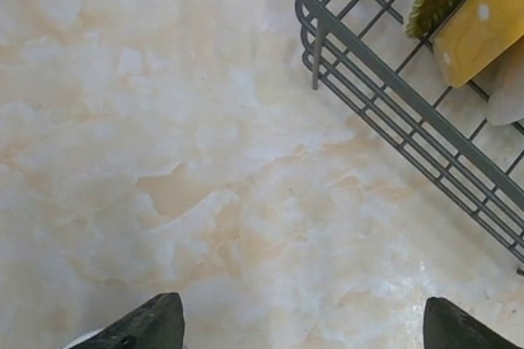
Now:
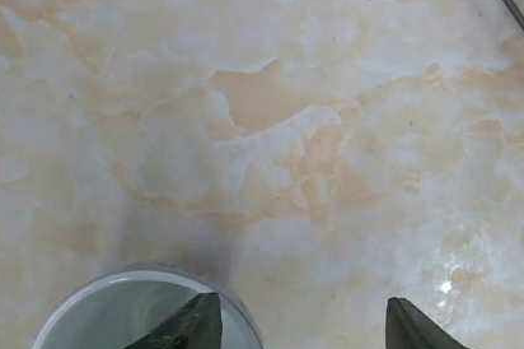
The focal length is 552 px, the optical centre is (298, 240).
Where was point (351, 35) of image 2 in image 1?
[234, 134]
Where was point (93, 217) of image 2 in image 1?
[62, 303]
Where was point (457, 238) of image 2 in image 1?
[342, 268]
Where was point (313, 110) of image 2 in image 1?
[216, 193]
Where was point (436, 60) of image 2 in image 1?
[301, 141]
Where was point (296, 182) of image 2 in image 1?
[213, 249]
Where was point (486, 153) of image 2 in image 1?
[351, 201]
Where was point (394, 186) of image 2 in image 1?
[287, 238]
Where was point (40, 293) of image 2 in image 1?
out of view
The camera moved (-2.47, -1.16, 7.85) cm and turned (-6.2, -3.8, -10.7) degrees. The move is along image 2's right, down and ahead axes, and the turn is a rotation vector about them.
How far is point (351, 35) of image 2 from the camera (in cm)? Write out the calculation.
Same point in image 1: (234, 134)
Lens distortion: small
Without the rotation = (234, 134) rotated by (6.2, 3.8, 10.7) degrees = (296, 64)
Parallax in x = 296 - 351 = -55 px
Pixels from centre = 296 - 298 = -2 px
Depth = (focal length * move right - pixels from centre * move ahead) / parallax = (552 * (-2.47) - (-2) * 7.85) / (-55) = (-1363.44 - (-15.7)) / (-55) = -1347.74 / (-55) = 24.5 cm
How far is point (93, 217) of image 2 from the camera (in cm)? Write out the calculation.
Same point in image 1: (62, 303)
Lens distortion: small
Without the rotation = (62, 303) rotated by (6.2, 3.8, 10.7) degrees = (103, 202)
Parallax in y = 202 - 217 = -15 px
Pixels from centre = 202 - 240 = -38 px
Depth = (focal length * move down - pixels from centre * move ahead) / parallax = (552 * (-1.16) - (-38) * 7.85) / (-15) = (-640.32 - (-298.3)) / (-15) = -342.02 / (-15) = 22.8 cm
